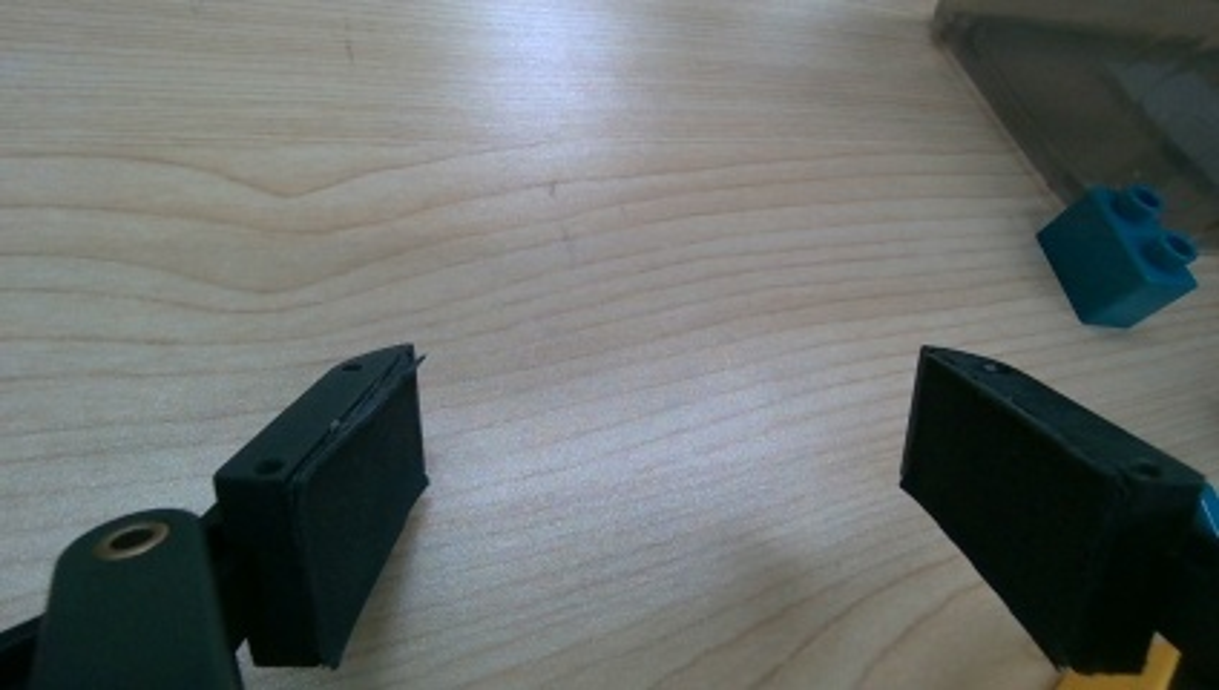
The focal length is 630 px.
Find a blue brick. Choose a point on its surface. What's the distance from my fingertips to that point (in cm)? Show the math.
Where the fingertips would meet: pixel (666, 380), depth ≈ 11.2 cm
Blue brick: pixel (1119, 254), depth ≈ 15.4 cm
Ahead = object depth - fingertip depth = 15.4 - 11.2 = 4.2 cm
Right of the fingertips ≈ 11.8 cm
Down from the fingertips ≈ -2.9 cm
Distance = √(ahead² + right² + down²) = √(4.2² + 11.8² + (-2.9)²) = 12.9 cm
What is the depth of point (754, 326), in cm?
13.8
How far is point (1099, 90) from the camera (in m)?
0.228
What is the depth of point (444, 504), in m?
0.104
